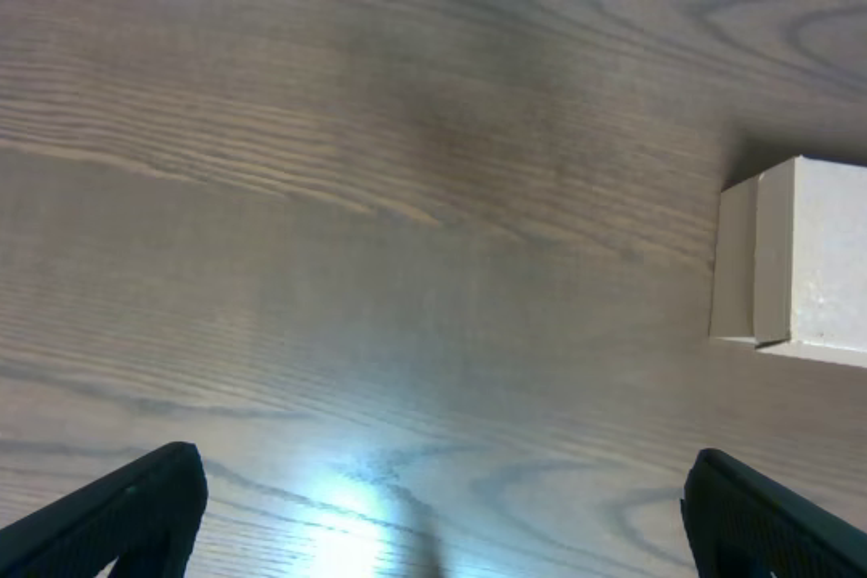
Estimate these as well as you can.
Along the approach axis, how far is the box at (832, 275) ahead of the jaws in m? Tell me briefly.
It's 0.260 m.

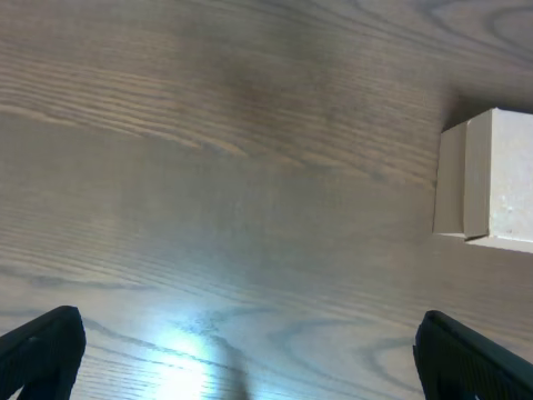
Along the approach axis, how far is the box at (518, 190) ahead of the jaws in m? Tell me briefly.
It's 0.260 m.

